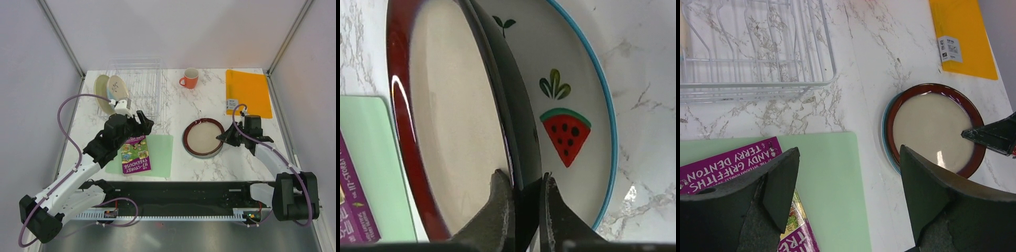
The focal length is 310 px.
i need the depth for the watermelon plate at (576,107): About 177 millimeters
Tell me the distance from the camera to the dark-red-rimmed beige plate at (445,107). About 215 millimeters
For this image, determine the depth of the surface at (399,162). About 339 millimeters
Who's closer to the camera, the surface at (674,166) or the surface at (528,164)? The surface at (528,164)
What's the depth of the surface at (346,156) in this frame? About 416 millimeters
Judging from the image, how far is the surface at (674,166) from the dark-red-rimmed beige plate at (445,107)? About 147 millimeters
